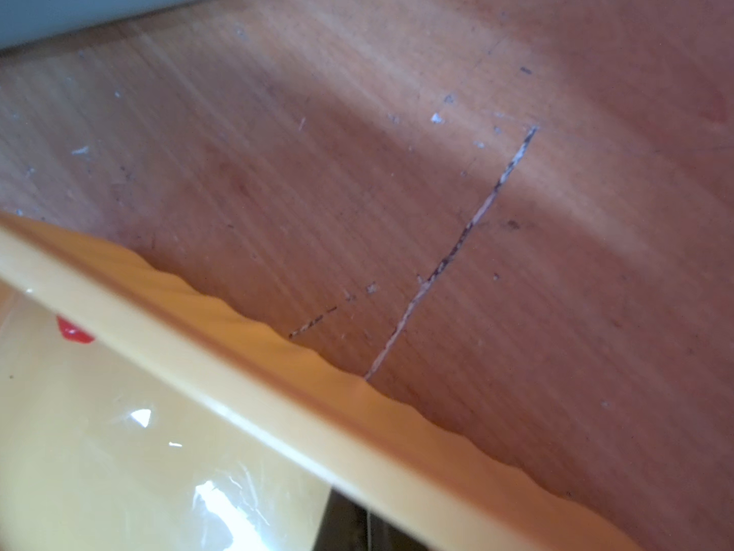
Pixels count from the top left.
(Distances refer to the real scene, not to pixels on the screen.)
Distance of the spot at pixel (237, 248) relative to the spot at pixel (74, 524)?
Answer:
roughly 9.4 centimetres
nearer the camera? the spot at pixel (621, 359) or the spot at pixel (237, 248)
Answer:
the spot at pixel (621, 359)
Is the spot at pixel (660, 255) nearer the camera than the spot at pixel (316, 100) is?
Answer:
yep
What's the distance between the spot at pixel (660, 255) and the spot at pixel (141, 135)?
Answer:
roughly 17.0 centimetres
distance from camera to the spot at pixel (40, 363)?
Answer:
roughly 11.3 centimetres
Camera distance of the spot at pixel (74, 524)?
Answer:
roughly 11.0 centimetres
